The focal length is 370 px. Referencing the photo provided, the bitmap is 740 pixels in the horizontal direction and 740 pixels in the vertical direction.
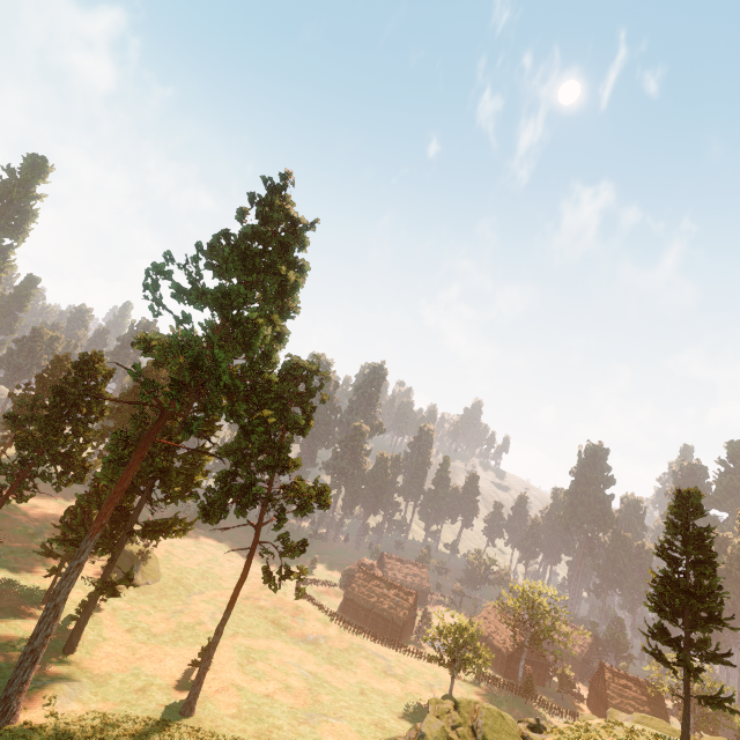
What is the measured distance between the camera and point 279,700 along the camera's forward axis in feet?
117

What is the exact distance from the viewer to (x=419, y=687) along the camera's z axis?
47969mm

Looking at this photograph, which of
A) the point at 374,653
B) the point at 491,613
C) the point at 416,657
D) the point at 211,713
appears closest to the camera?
the point at 211,713

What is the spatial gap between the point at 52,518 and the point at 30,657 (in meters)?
49.8

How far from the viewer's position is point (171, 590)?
53406 millimetres

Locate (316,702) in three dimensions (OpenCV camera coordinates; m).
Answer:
(-5.37, 33.21, 36.97)

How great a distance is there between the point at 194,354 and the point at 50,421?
20.0m

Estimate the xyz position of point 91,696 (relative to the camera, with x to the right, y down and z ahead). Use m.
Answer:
(-20.76, 24.39, 27.62)

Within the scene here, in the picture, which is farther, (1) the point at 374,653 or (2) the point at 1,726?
(1) the point at 374,653

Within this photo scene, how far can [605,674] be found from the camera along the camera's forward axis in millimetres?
59344

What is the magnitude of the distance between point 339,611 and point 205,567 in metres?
26.3

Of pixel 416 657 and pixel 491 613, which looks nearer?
pixel 416 657

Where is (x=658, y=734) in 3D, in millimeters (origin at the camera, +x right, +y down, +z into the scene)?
(19322, 24433, 24781)

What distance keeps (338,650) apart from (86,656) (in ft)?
103

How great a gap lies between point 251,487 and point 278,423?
18.1 ft

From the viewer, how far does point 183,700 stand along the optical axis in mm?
30859

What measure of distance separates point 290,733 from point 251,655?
1612 centimetres

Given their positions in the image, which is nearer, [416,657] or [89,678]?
[89,678]

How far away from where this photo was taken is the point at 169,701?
30.0 metres

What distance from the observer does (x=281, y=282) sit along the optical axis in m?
30.6

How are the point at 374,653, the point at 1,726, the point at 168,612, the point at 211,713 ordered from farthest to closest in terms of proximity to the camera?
the point at 374,653, the point at 168,612, the point at 211,713, the point at 1,726

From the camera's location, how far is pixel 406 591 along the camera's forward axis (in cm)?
7031

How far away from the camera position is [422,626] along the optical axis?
70.2 metres
